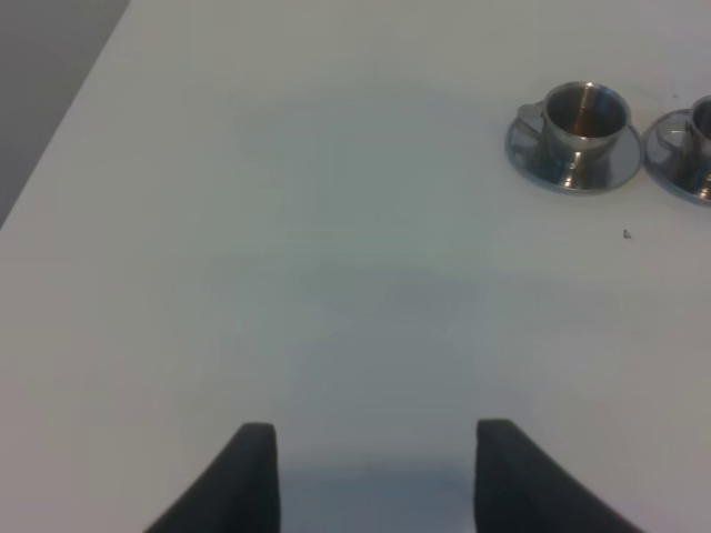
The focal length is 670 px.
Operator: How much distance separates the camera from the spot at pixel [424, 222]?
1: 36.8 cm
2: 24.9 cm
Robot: 1
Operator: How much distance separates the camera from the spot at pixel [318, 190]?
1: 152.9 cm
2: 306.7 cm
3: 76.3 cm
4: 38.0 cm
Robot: 4
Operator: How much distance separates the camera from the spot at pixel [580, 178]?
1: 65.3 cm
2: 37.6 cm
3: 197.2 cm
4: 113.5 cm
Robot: 2
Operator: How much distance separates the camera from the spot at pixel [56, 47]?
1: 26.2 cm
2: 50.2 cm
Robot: 2
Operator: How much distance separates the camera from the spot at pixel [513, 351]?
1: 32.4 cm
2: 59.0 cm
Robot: 1
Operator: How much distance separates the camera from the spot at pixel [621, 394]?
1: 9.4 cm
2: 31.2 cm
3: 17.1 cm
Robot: 2
